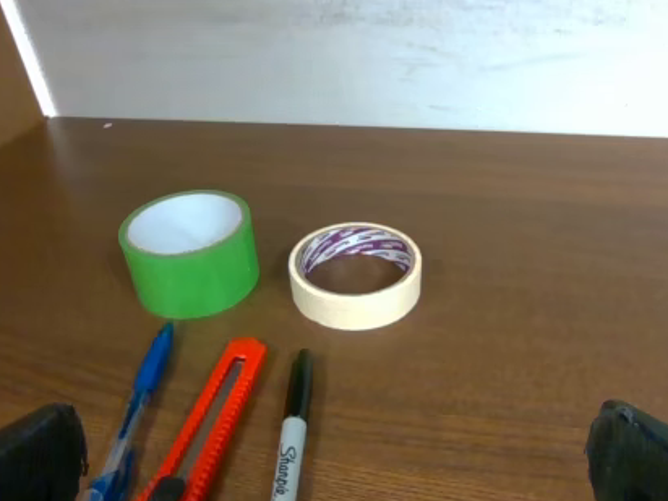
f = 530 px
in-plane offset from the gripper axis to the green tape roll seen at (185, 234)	Left 0.116 metres, down 0.097 metres.
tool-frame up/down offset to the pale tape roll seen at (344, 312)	Down 0.112 metres.
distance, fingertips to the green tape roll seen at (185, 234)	0.323 metres.
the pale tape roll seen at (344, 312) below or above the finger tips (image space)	Above.
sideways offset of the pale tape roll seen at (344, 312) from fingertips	Right 0.003 metres.
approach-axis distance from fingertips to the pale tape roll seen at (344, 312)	0.206 metres.
